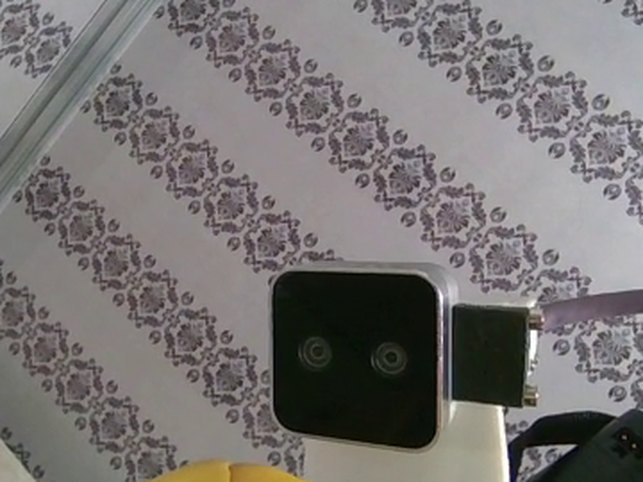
distance from the surface at 474,147 to the surface at 134,391? I need it in cm.
About 43.2 cm, straight-line.
Would you say the surface at 474,147 lies more than 30 cm from where the camera is?
Yes.
Estimate the distance from the camera to the surface at 618,406. I need it in cm.
It's 66.1 cm away.
Distance from the surface at 204,459 to the surface at 163,152? I need it in cm.
Looks like 33.2 cm.
How long would a straight line from the surface at 618,406 to the surface at 63,15 be? I need it in cm.
My estimate is 66.3 cm.
Depth estimate for the surface at 72,141, please. I need it in cm.
Somewhere near 77.9 cm.
What's the distance to the surface at 204,459 from the camera position? I need it in cm.
The surface at 204,459 sits about 72.4 cm away.
